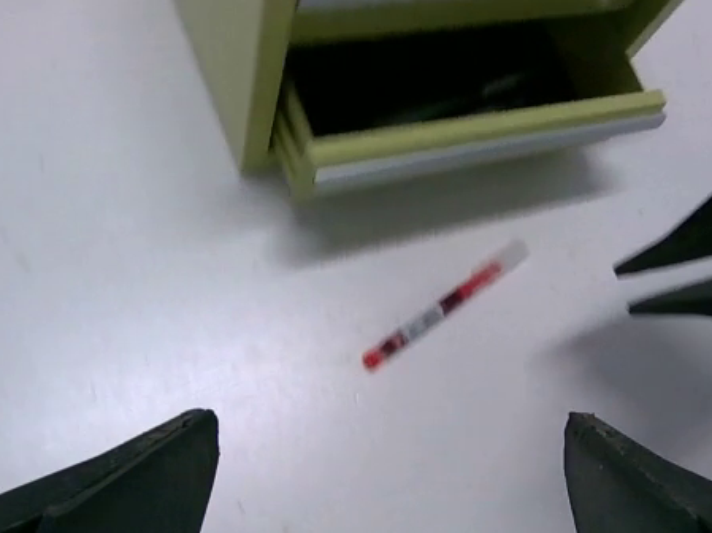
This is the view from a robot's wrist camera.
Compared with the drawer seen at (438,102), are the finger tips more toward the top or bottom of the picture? bottom
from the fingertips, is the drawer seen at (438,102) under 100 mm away no
